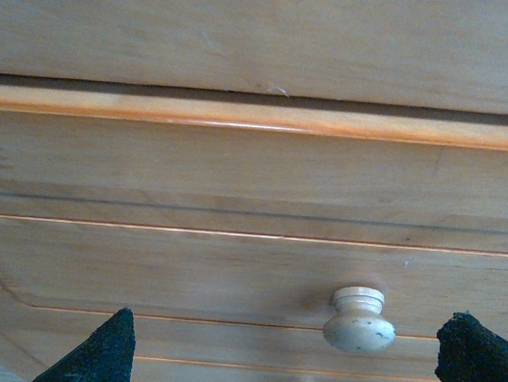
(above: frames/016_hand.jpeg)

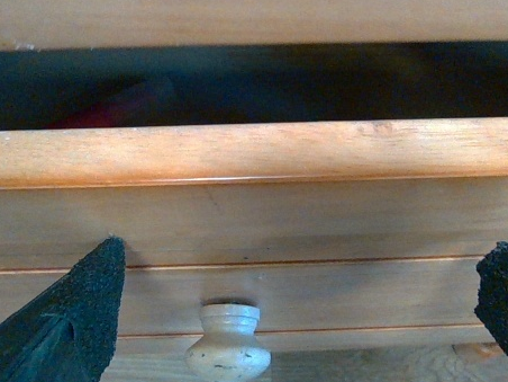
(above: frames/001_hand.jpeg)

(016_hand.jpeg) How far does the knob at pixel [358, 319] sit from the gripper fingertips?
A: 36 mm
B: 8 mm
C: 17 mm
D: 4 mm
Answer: A: 36 mm
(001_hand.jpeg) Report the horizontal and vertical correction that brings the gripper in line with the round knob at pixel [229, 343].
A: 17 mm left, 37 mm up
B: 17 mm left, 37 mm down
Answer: B: 17 mm left, 37 mm down
